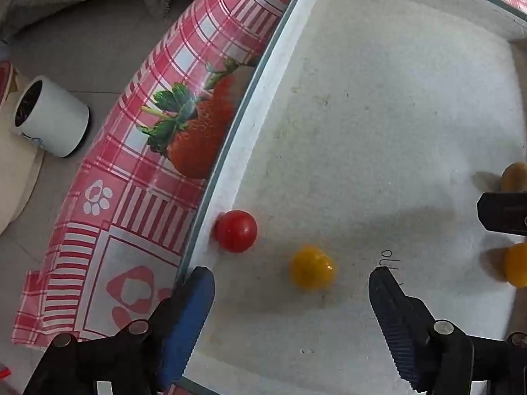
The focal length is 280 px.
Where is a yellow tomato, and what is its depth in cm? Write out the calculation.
Pixel: (311, 268)
Opposite edges: (294, 254), (329, 285)
Span in the image = √((329 − 294)² + (285 − 254)²) = 47 px
True span ≈ 2.1 cm
Depth = focal length × true span ÷ span in the image = 280 × 2.1 ÷ 47 = 12.5 cm
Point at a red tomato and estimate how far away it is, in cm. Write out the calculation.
Pixel: (236, 231)
Opposite edges: (226, 251), (243, 211)
Span in the image = √((243 − 226)² + (251 − 211)²) = 43 px
True span ≈ 2.1 cm
Depth = focal length × true span ÷ span in the image = 280 × 2.1 ÷ 43 = 13.7 cm
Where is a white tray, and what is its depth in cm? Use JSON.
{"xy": [379, 113], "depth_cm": 15.2}
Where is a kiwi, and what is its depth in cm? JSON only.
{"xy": [520, 177], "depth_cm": 11.5}
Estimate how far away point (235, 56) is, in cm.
16.2
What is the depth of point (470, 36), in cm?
16.3
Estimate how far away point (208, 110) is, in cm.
15.5
